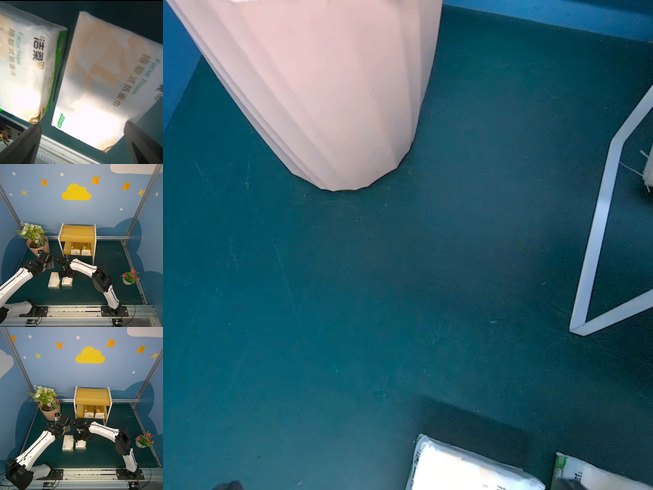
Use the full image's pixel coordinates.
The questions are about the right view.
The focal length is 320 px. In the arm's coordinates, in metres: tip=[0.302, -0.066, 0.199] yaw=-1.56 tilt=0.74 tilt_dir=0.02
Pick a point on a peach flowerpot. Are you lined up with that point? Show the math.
Peach flowerpot: at (330, 91)
Going straight down, the gripper lands at: (400, 419)
Error right in the image ≈ -0.039 m
Error up in the image ≈ 0.183 m
Image right, in the arm's axes = (cos(yaw), sin(yaw)) = (cos(-1.56), sin(-1.56)) = (0.011, -1.000)
Image up, in the arm's axes = (-sin(yaw), cos(yaw)) = (1.000, 0.011)
Move = error right × image right + error up × image up = -0.039 × (0.011, -1.000) + 0.183 × (1.000, 0.011) = (0.183, 0.041) m
Goal = tip + move = (0.302, -0.066) + (0.183, 0.041) = (0.485, -0.025) m
Length of the move = √(0.183² + 0.041²) = 0.188 m
Lined up (within 0.02 m)? 0.188 ≥ 0.02, so no
